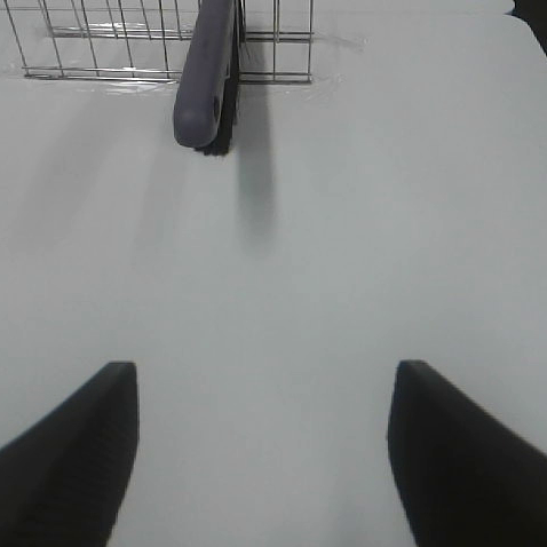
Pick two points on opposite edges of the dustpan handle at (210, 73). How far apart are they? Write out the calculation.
Physical span ≈ 2.8 cm
Edges: (183, 68), (225, 76)
Span in the image = √((225 - 183)² + (76 - 68)²) = 43 px
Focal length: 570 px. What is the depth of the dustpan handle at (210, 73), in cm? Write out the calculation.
Depth = focal length · physical span / span in the image = 570 · 2.8 / 43 = 37.1 cm
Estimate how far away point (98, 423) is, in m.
0.092
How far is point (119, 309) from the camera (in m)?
0.421
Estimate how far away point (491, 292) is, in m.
0.435
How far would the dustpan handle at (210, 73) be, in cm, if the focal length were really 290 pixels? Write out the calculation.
Depth = focal length · physical span / span in the image = 290 · 2.8 / 43 = 18.9 cm
